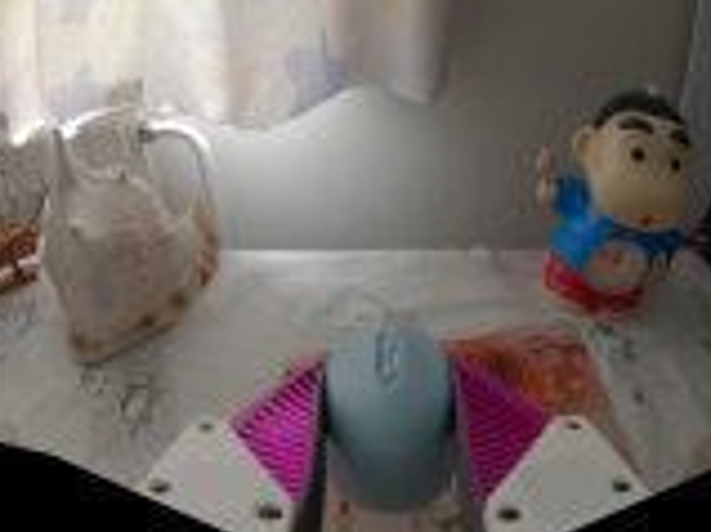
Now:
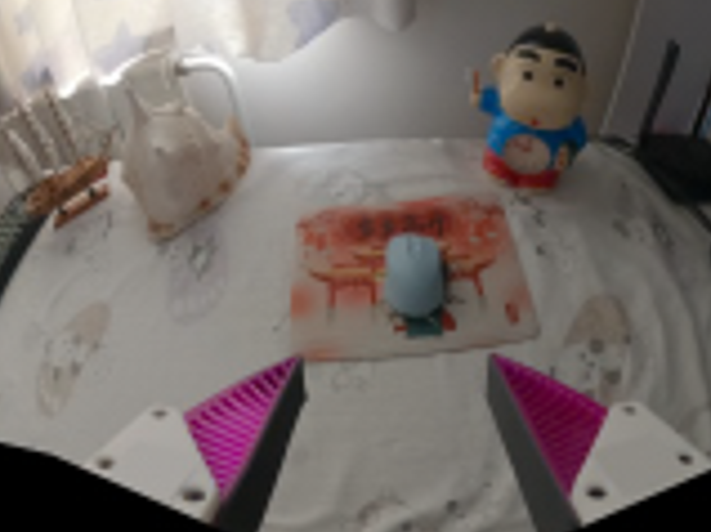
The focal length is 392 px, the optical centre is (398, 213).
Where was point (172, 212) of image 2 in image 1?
[98, 326]
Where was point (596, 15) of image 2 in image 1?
hidden
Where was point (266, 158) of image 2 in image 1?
[241, 265]
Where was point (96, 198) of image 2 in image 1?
[22, 280]
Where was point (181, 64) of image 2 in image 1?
[145, 127]
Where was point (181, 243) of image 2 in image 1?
[111, 374]
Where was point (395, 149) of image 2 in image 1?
[425, 263]
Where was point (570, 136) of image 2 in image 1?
[668, 239]
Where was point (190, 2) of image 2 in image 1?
[163, 41]
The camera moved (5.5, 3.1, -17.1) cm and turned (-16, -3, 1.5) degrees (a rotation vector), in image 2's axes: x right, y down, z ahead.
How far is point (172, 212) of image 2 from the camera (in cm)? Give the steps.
Same point in image 1: (98, 326)
Lens distortion: too large to triangulate
Depth by eye ≈ 45.0 cm
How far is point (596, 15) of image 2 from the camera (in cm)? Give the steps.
Same point in image 1: hidden, so can't triangulate
Depth by eye ≈ 62.4 cm
